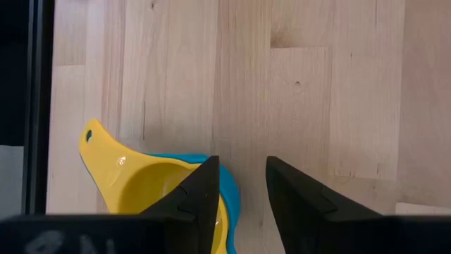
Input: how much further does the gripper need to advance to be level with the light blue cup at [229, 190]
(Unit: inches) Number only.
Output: 1.7
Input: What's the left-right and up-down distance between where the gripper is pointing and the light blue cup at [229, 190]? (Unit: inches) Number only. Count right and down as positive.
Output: [-0.3, +1.9]
